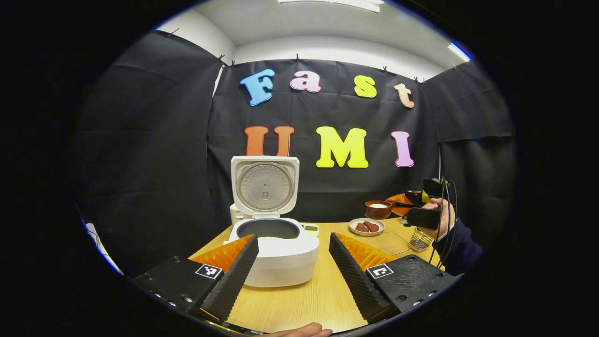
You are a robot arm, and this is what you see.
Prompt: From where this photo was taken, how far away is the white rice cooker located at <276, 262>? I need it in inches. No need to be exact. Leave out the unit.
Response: 10

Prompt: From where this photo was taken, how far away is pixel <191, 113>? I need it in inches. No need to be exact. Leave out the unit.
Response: 26

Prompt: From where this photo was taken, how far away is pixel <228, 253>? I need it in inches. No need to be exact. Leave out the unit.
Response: 4

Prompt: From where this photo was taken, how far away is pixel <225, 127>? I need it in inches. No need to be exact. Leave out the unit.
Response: 34

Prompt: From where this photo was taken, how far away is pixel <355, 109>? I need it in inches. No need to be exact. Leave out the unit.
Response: 34

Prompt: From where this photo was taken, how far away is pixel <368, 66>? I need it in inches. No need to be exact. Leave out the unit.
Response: 32

